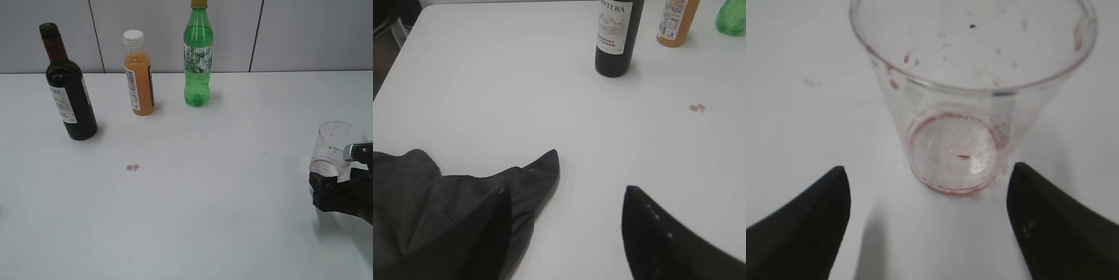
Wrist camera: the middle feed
[request] How far to go forward till I'm level with the dark grey cloth at (449, 198), in inches? Tell me briefly.
[reply] Close to 6.0 inches.
[request] Sideways, where's the dark grey cloth at (449, 198) compared to the fingertips, in inches? Tell me briefly.
[reply] Looks like 4.7 inches left.
